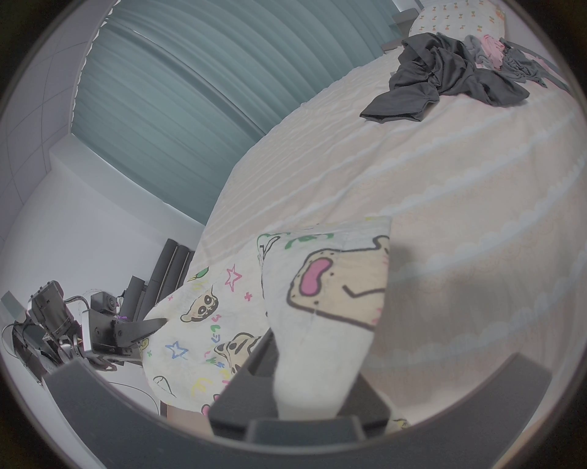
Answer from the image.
### depth of point (175,217)
Reply in plain English.
The camera is separated from point (175,217) by 6.4 ft.

### depth of point (248,208)
Reply in plain English.
The camera is separated from point (248,208) by 1.6 ft.

### depth of point (201,168)
Reply in plain English.
The camera is separated from point (201,168) by 5.1 ft.

### depth of point (228,167)
Reply in plain English.
The camera is separated from point (228,167) by 5.2 ft.

